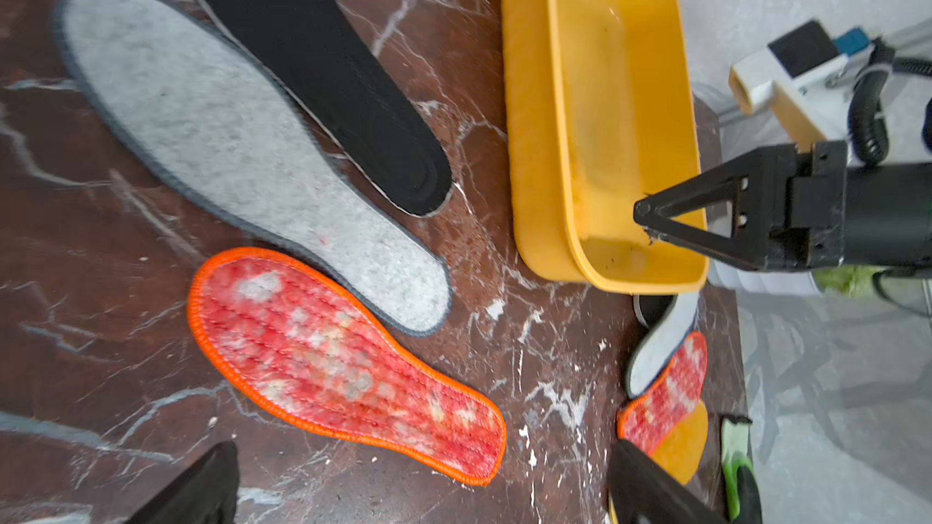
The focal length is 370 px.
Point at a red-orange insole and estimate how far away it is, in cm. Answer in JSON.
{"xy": [346, 363], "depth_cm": 22.3}
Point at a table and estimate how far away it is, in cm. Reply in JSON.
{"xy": [18, 267], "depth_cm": 15.5}
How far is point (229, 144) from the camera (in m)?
0.199
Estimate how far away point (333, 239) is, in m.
0.226
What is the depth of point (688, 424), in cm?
45.1
